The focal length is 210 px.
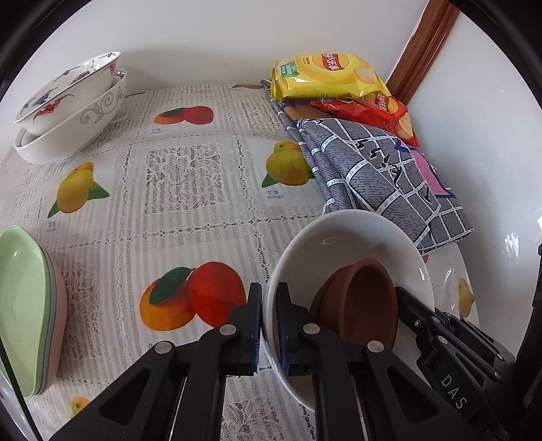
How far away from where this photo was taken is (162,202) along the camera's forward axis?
173 mm

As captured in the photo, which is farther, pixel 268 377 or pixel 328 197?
pixel 328 197

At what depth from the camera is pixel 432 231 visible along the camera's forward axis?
21.9 centimetres

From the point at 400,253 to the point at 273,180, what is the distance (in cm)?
14.3

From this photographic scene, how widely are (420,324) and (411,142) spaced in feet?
1.049

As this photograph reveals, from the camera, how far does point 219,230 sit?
0.571ft

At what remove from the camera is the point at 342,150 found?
18.3cm

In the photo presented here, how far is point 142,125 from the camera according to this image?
21.3 centimetres

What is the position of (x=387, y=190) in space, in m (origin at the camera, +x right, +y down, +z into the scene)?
(0.105, -0.040, 0.158)

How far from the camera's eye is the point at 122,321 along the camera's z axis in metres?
0.121

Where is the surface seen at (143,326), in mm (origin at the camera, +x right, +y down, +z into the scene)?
(-93, 68, 125)

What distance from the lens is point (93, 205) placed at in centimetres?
15.3

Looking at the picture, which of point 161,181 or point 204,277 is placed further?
point 161,181

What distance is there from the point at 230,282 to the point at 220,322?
32 mm

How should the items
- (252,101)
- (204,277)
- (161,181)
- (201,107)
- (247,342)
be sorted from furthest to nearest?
(252,101)
(201,107)
(161,181)
(204,277)
(247,342)

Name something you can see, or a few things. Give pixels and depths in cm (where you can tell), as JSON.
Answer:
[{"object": "smaller brown clay bowl", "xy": [359, 305], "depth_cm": 12.2}, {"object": "big white ceramic bowl", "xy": [349, 244], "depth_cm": 13.0}, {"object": "fruit-print lace tablecloth", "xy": [183, 190]}, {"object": "stacked patterned white bowls", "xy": [71, 109]}]

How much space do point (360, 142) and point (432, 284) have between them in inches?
8.07

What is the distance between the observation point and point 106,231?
14.7 cm
